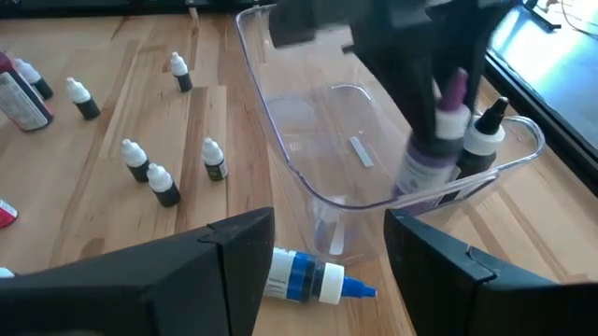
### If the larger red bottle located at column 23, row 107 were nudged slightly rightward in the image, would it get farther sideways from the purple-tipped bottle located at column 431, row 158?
no

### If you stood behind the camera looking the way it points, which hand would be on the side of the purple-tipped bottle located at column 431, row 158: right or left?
right

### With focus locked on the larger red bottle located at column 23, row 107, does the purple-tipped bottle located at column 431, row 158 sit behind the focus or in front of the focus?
in front of the focus

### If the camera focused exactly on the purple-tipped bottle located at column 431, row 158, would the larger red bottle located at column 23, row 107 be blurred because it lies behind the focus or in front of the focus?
behind the focus

